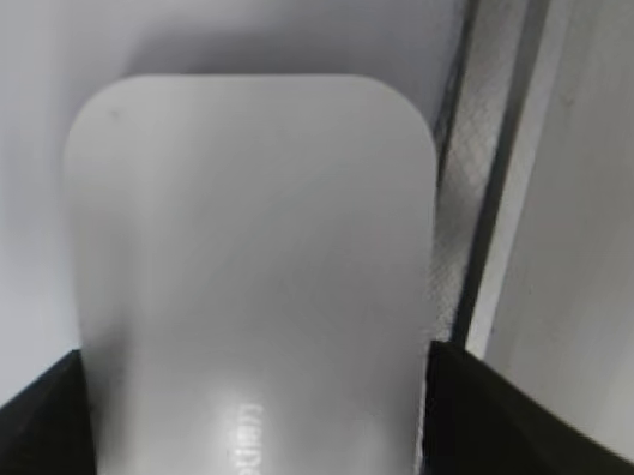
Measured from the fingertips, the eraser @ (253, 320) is 2.5 cm away.
